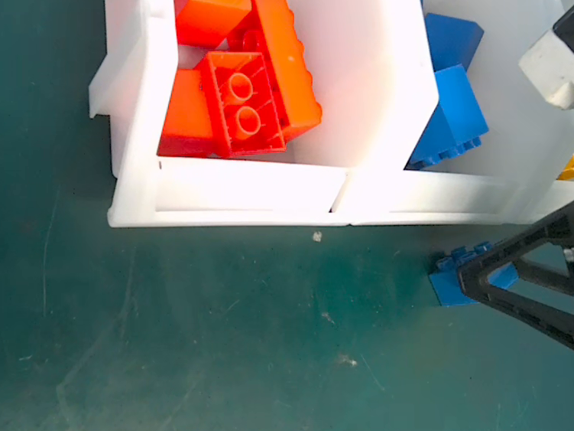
Relative to the camera, is the surface at (476, 61) nearer than the surface at (161, 100)?
Answer: No
How much is the distance from the surface at (3, 137) to the surface at (131, 341), in cm? No need to be exact.
Answer: 9 cm
What's the distance from my viewpoint to the surface at (3, 137), in cm? No need to be exact.
Answer: 19 cm
Depth of the surface at (553, 390) from the viewer, in cm? No need to be exact.
Answer: 36 cm
How much distance lies between the surface at (475, 408) and the surface at (553, 390), point to point, in cm? No need to be exact.
Answer: 8 cm
